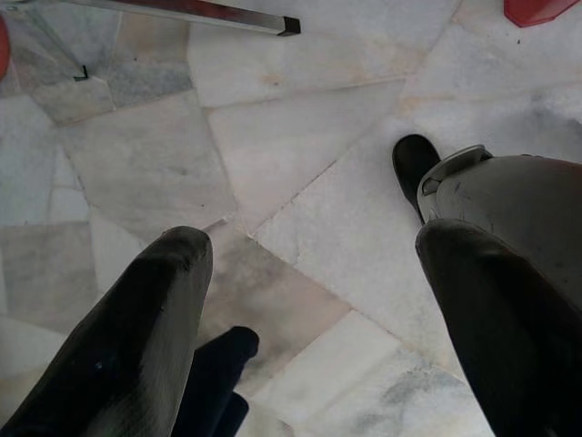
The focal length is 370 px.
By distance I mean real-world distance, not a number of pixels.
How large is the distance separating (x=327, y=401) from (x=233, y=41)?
677 millimetres

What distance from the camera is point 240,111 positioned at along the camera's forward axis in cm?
62.1

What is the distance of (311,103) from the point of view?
600mm

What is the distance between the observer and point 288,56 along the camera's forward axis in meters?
0.590

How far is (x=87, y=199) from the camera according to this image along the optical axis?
0.728 metres

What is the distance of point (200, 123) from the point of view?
638mm

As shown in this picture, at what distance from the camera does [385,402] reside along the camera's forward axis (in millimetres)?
695

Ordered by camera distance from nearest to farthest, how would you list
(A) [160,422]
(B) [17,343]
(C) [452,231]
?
1. (A) [160,422]
2. (C) [452,231]
3. (B) [17,343]

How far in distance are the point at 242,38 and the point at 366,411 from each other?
0.706 meters

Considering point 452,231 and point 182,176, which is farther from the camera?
point 182,176

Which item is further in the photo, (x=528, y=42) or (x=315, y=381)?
(x=315, y=381)

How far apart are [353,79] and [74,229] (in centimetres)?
62.3

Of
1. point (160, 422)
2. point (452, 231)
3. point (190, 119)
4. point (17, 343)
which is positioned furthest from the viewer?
point (17, 343)

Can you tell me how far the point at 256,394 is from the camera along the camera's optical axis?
75.2 cm

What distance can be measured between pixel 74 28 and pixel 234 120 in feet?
1.085

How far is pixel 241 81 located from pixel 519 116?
1.436ft

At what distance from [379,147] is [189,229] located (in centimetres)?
54.1

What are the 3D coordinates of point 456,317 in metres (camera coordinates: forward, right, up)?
(0.085, 0.037, -0.023)

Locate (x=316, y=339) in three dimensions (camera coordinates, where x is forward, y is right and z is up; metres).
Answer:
(0.691, 0.040, -0.227)

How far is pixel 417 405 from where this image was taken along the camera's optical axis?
2.241 feet

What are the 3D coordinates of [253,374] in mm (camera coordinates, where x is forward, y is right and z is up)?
(742, -83, -315)

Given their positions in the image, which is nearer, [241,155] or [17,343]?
[241,155]

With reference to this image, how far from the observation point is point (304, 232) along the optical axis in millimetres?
649
